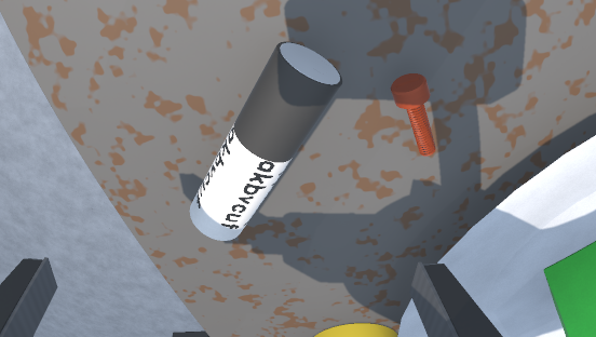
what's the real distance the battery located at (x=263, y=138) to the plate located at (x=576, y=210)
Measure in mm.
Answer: About 144 millimeters
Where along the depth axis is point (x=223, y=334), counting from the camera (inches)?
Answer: About 9.1 inches
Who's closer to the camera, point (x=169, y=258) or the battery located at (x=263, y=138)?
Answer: The battery located at (x=263, y=138)
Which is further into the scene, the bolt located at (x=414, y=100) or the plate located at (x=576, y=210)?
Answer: The plate
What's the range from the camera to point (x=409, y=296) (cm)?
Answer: About 20.4 centimeters
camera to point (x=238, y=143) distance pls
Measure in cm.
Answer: About 12.3 centimeters
